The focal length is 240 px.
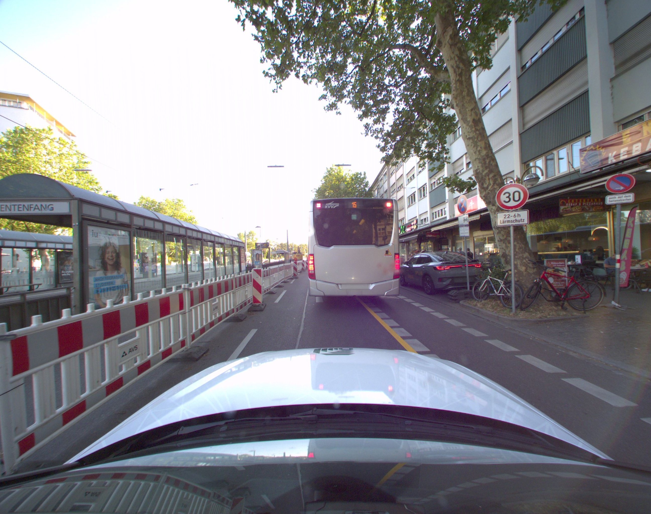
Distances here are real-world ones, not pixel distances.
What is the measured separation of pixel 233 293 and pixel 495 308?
6553 mm

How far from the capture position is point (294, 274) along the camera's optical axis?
17698 mm

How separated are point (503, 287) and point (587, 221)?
506 inches

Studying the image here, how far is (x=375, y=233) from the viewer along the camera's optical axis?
6.55 meters

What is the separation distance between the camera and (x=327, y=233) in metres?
6.67

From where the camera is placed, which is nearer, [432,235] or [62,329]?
[62,329]

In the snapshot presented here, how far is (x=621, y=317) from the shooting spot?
493 centimetres

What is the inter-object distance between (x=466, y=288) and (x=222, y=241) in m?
11.2

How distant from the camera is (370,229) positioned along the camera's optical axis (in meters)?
6.58

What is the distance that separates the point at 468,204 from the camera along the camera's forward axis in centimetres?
724

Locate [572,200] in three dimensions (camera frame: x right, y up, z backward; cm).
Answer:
(862, 194, -865)

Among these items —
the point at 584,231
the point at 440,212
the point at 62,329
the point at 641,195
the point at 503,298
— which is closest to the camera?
the point at 62,329

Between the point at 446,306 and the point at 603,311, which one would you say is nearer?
the point at 603,311

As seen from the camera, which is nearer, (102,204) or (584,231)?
(102,204)

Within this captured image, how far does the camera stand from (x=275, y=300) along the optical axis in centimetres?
839

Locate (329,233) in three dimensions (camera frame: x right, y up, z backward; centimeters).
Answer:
(-1, 58, -662)

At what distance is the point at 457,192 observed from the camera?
23.9ft

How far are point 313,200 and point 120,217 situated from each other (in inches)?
184

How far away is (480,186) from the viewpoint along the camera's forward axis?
251 inches

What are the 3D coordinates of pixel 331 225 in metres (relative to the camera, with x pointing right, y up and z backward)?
(0.04, 0.82, -6.58)

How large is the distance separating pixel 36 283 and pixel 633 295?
81.5 ft

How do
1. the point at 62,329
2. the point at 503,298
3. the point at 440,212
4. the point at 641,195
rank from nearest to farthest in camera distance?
the point at 62,329 → the point at 503,298 → the point at 641,195 → the point at 440,212

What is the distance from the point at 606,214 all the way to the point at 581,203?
1.10 metres
